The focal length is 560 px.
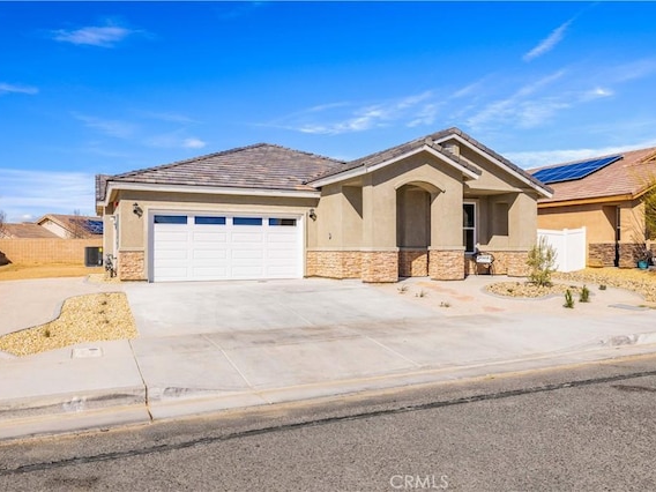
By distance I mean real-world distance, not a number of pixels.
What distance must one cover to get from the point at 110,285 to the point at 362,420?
13534mm

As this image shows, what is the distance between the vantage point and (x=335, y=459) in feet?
16.9

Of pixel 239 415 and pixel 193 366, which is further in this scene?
pixel 193 366

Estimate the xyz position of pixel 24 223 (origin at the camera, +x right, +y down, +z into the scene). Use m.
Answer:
(-34.88, -2.59, 65.35)

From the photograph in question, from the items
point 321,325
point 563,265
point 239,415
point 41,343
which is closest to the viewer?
point 239,415

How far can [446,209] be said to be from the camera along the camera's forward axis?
1943cm

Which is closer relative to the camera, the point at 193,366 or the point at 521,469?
the point at 521,469

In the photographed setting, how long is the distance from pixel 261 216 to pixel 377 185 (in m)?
4.62

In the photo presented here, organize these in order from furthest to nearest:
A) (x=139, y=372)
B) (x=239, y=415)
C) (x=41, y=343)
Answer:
1. (x=41, y=343)
2. (x=139, y=372)
3. (x=239, y=415)

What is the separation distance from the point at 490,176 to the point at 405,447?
17826 mm

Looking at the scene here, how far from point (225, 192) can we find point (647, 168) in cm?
2003

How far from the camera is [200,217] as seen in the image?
63.7ft

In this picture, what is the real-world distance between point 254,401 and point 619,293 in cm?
1455

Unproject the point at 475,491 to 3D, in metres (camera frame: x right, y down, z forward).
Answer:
(1.17, 1.95, 4.46)

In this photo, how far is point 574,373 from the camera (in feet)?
28.0

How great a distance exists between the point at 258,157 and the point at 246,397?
1706cm

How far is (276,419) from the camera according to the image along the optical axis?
6414mm

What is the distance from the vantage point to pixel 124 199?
60.8ft

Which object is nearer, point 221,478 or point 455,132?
point 221,478

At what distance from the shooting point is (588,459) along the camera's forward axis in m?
5.12

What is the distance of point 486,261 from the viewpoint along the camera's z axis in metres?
21.4

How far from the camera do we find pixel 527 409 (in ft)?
21.8

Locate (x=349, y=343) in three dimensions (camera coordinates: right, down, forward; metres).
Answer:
(0.39, 1.79, 10.28)
